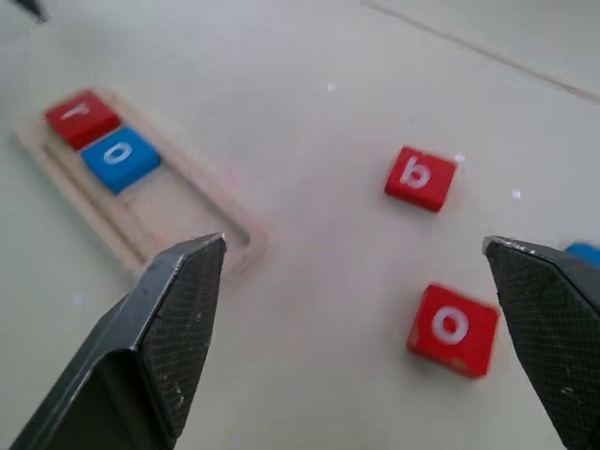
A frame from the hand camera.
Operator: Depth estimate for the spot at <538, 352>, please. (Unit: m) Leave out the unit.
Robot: 0.08
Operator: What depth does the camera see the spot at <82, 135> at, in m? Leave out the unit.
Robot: 0.21
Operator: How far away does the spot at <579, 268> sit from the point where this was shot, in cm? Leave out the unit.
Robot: 7
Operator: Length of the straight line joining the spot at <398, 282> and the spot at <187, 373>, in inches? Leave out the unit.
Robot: 5
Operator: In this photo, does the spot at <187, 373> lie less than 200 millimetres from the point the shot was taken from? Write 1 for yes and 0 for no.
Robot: 1
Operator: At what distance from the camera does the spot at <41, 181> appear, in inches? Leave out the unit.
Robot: 8
